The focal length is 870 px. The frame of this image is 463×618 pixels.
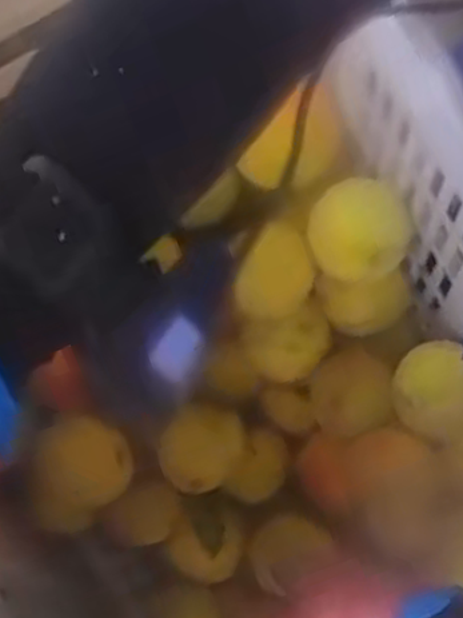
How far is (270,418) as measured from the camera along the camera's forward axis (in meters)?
0.62

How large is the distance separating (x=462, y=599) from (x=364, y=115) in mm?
300

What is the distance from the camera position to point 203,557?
0.58 metres

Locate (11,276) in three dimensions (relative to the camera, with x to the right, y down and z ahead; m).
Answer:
(-0.070, -0.009, 0.282)

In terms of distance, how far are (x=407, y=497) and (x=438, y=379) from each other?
8.5 cm

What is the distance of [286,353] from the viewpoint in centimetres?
59.6

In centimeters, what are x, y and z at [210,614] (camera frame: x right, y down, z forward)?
(-1.5, 21.4, 58.4)

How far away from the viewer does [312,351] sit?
1.969 feet

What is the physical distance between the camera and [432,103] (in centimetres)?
46.9

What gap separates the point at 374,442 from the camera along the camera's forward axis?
57.5 cm

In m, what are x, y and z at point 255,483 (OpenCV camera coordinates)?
(0.017, 0.124, 0.606)

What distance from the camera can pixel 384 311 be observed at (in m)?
0.62

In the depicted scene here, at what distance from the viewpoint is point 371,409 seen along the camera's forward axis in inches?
22.62

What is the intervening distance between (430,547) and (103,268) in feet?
1.13

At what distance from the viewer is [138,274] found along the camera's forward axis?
0.982ft

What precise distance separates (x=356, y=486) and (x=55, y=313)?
0.34 metres
